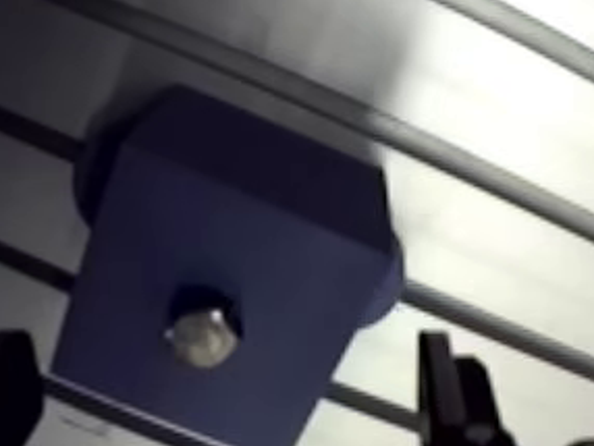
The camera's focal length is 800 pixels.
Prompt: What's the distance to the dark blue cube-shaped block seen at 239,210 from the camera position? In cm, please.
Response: 19.5 cm

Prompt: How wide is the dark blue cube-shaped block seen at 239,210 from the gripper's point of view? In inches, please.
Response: 2.9 in

